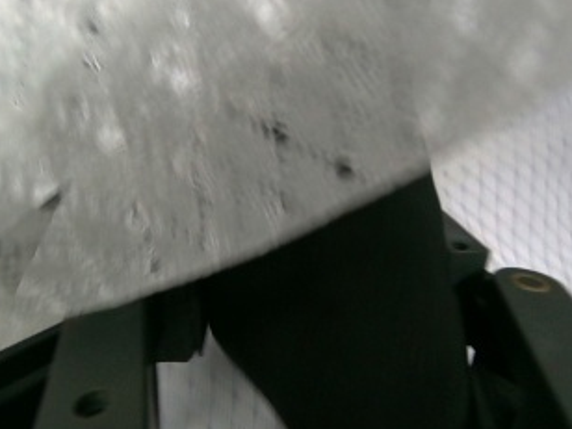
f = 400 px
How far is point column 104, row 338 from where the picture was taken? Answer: Somewhere near 5.9 cm.
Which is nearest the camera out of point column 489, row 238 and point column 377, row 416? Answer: Point column 377, row 416, it seems.
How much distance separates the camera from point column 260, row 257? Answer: 7.8 cm.
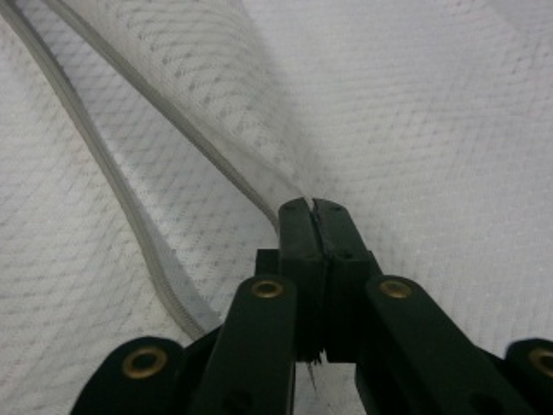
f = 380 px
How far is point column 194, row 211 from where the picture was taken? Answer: Somewhere near 16.1 cm.
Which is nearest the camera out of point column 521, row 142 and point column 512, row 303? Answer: Point column 512, row 303, it seems.
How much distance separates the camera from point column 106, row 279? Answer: 13.8 cm.
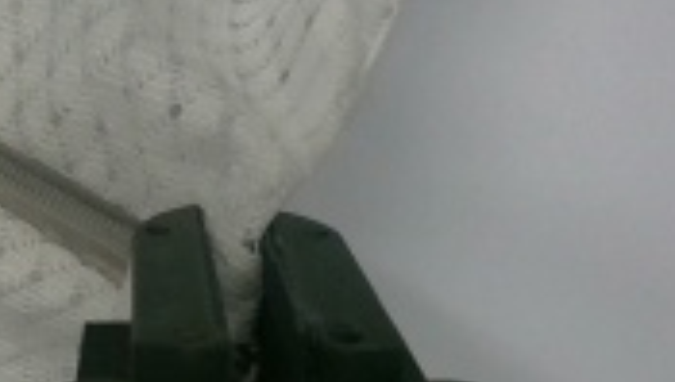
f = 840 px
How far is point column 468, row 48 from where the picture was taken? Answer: Somewhere near 18.4 cm.
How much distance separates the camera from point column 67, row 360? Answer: 11.9 cm.
